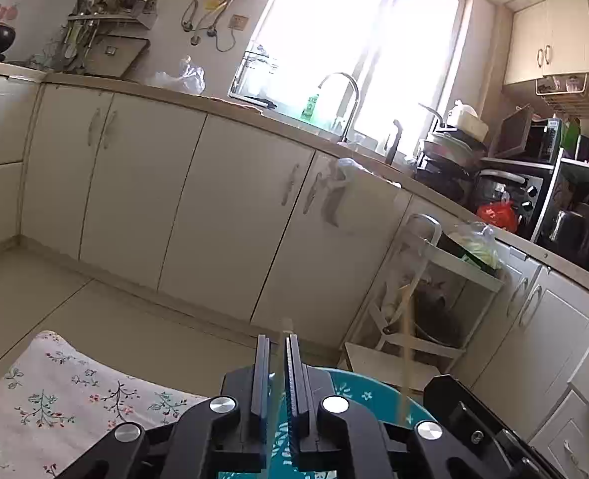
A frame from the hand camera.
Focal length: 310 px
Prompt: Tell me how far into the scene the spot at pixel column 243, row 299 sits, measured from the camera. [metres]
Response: 1.094

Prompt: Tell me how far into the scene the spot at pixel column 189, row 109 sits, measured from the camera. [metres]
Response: 0.905

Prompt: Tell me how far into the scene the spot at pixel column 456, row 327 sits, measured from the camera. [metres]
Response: 0.982

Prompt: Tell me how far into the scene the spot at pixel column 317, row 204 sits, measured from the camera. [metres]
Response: 1.012

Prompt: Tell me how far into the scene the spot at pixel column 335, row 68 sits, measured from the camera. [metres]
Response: 1.464

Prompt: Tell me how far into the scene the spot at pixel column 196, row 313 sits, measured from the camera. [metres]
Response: 1.104

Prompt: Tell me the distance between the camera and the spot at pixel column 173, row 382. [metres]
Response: 0.787

